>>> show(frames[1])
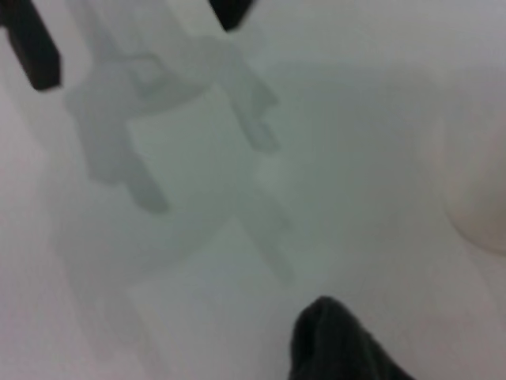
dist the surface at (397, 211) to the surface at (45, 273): 168 mm.
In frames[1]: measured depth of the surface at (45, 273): 207 mm.
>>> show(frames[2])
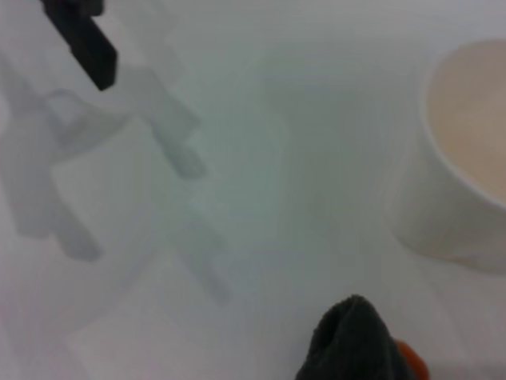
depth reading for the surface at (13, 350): 212 mm.
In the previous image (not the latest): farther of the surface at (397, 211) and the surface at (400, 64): The surface at (400, 64).
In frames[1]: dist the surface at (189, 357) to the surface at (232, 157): 97 mm.
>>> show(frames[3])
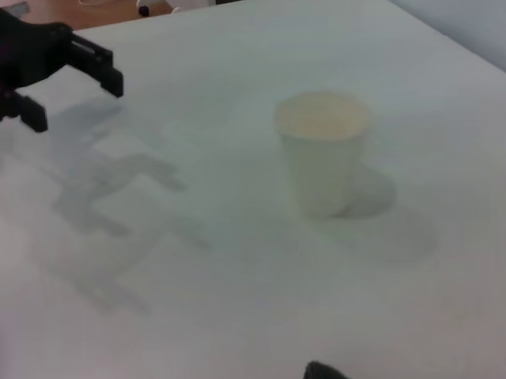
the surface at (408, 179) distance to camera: 466 mm.
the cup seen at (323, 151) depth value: 387 mm.
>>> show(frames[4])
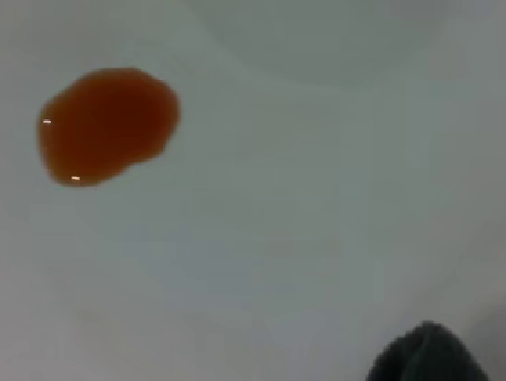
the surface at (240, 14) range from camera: 244 mm.
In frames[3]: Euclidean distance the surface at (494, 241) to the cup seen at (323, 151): 144 mm.
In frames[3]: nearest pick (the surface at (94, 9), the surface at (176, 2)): The surface at (176, 2).
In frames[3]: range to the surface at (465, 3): 640 mm.
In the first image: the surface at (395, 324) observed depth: 221 mm.
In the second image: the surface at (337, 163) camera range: 256 mm.
